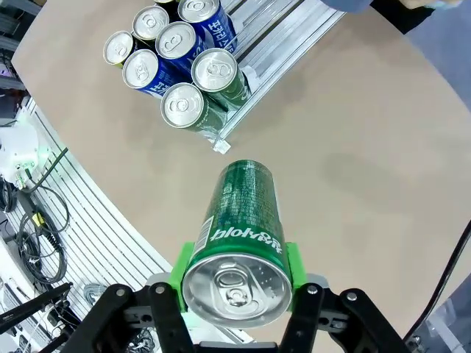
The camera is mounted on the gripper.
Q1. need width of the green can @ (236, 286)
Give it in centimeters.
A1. 4.4 cm wide.

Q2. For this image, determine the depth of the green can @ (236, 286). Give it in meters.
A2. About 0.107 m from the camera.

